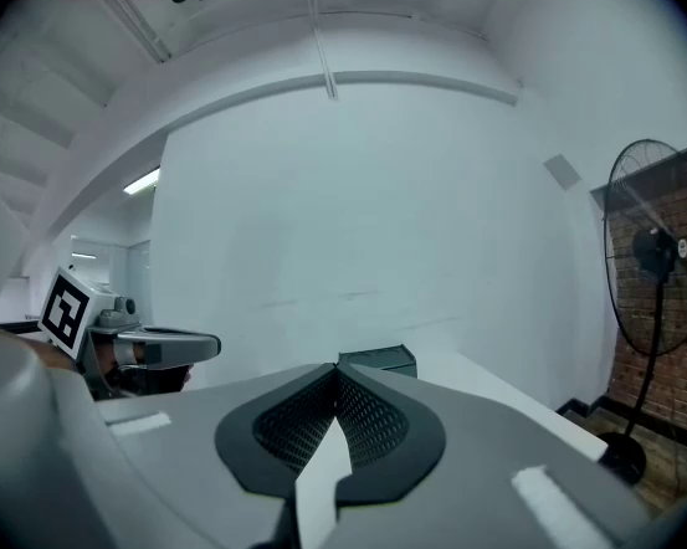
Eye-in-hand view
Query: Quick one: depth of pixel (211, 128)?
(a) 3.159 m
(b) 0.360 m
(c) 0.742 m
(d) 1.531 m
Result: c
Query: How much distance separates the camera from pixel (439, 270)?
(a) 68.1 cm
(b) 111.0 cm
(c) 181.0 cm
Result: a
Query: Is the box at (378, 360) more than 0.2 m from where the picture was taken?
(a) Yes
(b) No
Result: a
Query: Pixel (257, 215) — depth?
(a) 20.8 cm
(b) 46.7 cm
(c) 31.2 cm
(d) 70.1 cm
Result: d
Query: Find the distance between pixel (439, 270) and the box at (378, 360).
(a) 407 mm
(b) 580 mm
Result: a
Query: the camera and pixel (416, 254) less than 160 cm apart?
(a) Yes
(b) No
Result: a
